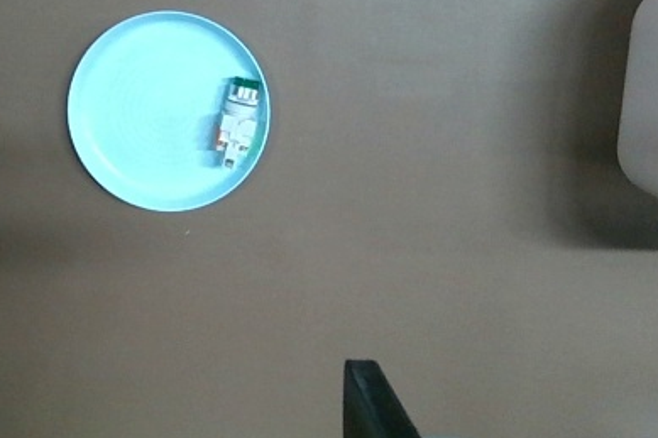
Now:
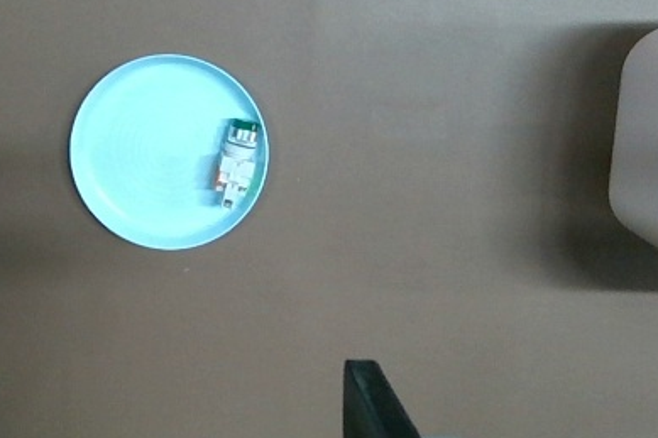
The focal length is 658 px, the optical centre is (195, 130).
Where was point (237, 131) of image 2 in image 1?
[238, 89]
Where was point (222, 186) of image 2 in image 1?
[223, 146]
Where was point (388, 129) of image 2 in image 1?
[392, 86]
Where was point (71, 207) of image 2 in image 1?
[70, 172]
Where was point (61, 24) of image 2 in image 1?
out of view
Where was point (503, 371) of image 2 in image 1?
[509, 331]
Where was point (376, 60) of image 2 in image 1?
[379, 15]
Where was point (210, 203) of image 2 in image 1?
[211, 164]
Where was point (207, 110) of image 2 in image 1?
[207, 69]
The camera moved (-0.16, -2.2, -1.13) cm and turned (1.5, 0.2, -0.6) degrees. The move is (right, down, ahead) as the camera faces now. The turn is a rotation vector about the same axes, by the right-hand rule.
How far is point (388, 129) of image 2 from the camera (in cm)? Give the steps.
Same point in image 1: (392, 86)
Lens distortion: small
Without the rotation = (392, 86) rotated by (-1.5, -0.2, 0.6) degrees = (390, 105)
Parallax in y = 105 - 129 = -24 px
Pixels from centre = 105 - 130 = -25 px
Depth = (focal length · move down - pixels from centre · move ahead) / parallax = (658 · (-2.2) - (-25) · (-1.13)) / (-24) = (-1447.6 - 28.25) / (-24) = -1475.85 / (-24) = 61.5 cm
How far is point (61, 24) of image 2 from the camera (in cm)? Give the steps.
Same point in image 1: out of view, so can't triangulate
Depth by eye ≈ 61.4 cm
